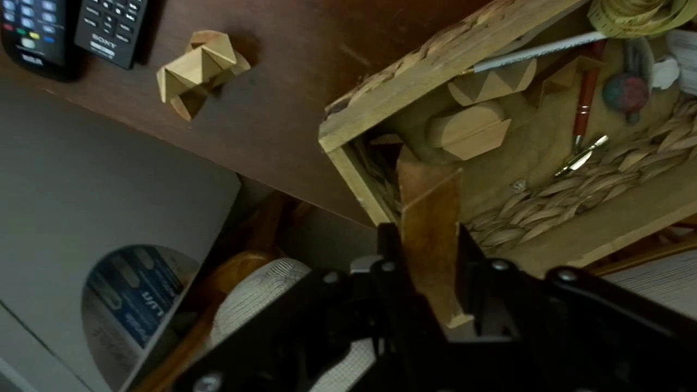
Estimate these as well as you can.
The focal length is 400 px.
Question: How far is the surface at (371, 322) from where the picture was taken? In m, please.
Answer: 0.12 m

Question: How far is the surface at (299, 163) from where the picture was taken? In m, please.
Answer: 0.39 m

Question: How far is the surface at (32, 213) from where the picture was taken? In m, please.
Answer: 0.42 m

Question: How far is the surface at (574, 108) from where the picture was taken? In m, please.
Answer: 0.37 m

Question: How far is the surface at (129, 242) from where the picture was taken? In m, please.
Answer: 0.52 m

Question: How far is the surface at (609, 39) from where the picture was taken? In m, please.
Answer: 0.34 m

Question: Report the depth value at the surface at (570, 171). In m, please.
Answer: 0.39 m

